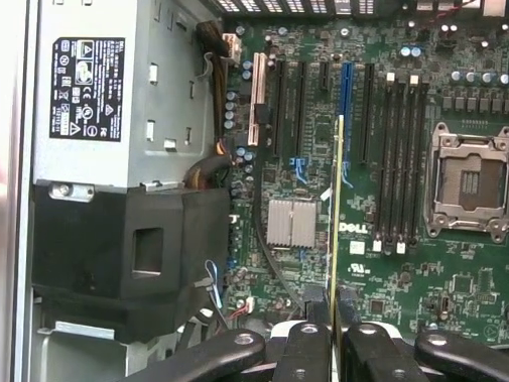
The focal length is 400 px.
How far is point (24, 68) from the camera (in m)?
0.251
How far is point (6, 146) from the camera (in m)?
0.450
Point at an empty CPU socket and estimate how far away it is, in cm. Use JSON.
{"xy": [474, 182], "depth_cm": 35.2}
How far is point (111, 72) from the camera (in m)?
0.245
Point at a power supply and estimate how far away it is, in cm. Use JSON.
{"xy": [94, 77], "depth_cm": 24.7}
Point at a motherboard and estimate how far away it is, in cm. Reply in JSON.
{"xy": [394, 277], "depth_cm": 36.6}
